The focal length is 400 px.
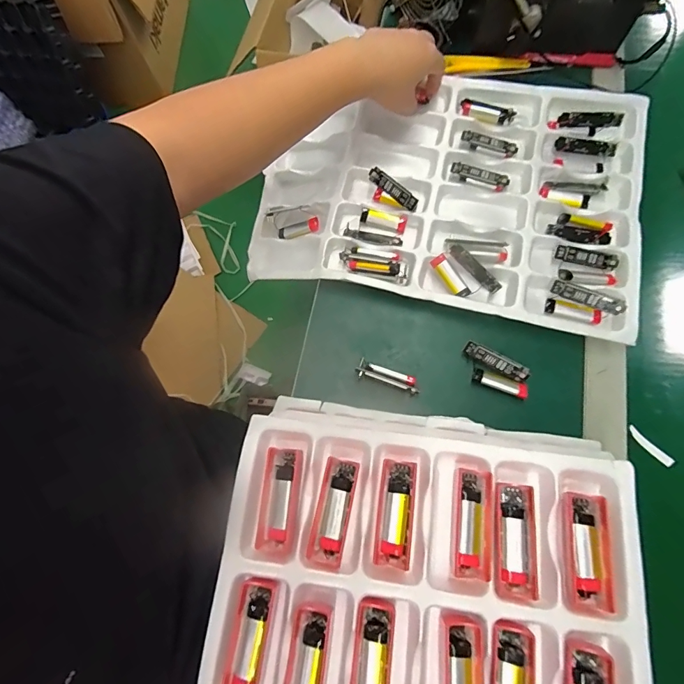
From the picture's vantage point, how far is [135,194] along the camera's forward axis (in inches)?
11.55

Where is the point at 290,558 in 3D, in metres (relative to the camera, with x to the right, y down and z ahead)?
(-0.041, 0.170, 0.317)

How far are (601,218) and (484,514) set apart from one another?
0.36 meters

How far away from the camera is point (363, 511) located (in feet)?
1.09

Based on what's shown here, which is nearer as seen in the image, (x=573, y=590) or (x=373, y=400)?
(x=573, y=590)

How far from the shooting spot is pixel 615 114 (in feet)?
1.55

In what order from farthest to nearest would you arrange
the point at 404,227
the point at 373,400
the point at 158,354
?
the point at 158,354 → the point at 404,227 → the point at 373,400

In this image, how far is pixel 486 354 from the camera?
0.42 m

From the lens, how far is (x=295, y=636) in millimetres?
306

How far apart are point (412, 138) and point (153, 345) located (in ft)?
3.42

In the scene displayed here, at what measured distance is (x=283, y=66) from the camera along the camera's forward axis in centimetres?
36.3

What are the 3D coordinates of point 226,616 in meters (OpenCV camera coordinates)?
(-0.088, 0.209, 0.309)

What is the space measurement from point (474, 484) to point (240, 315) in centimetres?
107.7

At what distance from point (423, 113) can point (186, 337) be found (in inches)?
39.95

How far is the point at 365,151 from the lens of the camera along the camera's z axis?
0.50 meters

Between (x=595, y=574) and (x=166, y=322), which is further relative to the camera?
(x=166, y=322)

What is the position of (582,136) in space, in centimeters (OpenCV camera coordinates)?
(29.7, -25.4, 49.0)

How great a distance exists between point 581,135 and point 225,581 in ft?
2.01

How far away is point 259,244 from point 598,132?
0.44 metres

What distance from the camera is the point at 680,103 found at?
518 mm

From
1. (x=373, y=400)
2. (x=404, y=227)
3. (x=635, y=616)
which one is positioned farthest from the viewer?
(x=404, y=227)

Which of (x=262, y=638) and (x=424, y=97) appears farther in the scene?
(x=424, y=97)

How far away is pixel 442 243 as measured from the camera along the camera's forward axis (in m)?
0.47
